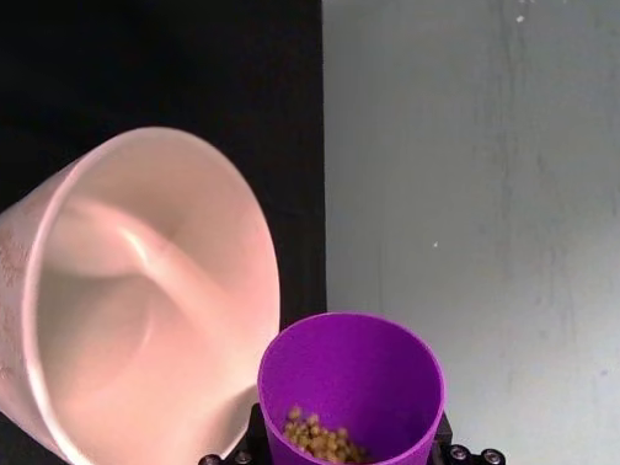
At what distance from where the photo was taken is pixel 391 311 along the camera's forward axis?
73.5 centimetres

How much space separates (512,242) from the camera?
0.67 metres

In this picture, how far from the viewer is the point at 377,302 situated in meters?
0.75

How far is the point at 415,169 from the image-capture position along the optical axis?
2.442 feet

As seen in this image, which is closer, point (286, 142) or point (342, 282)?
point (286, 142)

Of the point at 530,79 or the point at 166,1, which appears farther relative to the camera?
the point at 530,79

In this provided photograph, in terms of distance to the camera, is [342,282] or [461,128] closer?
[461,128]

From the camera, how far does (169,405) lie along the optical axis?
21.7 cm

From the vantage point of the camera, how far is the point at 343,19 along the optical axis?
2.736 ft

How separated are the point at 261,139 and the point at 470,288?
16.90 inches

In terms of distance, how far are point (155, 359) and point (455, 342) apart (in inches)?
21.11

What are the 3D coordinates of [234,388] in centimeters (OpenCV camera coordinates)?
(-3.5, 7.2, 22.3)

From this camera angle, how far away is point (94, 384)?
0.22 metres

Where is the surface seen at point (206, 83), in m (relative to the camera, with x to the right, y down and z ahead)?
(-0.071, -0.102, 0.333)

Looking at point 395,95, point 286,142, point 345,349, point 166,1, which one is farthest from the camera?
point 395,95

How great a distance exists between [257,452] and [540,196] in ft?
2.06

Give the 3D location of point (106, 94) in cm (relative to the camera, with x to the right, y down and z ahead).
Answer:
(-10.7, -7.3, 25.5)

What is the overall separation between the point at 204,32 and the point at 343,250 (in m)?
0.49

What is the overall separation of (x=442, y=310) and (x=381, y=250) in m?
0.13

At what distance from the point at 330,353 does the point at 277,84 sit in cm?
30.7

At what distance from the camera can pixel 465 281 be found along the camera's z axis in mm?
690

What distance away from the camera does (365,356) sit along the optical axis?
15.8 centimetres

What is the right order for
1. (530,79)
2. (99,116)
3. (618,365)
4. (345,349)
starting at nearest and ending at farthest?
(345,349)
(99,116)
(618,365)
(530,79)
